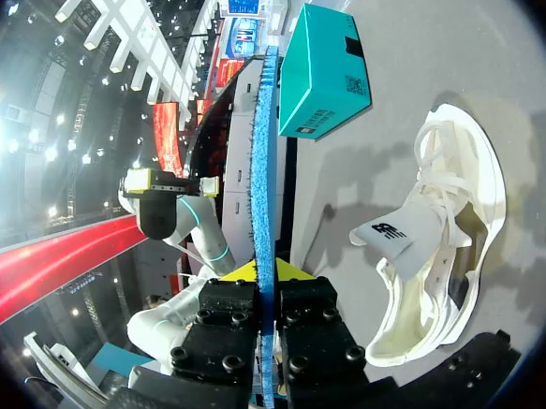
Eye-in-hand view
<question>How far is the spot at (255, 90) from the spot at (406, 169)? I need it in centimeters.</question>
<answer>around 269.3 cm</answer>
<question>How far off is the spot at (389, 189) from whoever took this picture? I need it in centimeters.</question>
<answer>around 31.3 cm</answer>
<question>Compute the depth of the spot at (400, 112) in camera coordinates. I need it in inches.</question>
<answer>around 10.3 in</answer>
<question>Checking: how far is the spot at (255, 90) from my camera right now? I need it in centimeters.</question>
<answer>around 243.0 cm</answer>
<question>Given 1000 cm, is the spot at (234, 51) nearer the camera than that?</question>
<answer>yes</answer>
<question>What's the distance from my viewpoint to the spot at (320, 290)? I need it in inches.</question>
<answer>around 3.3 in</answer>
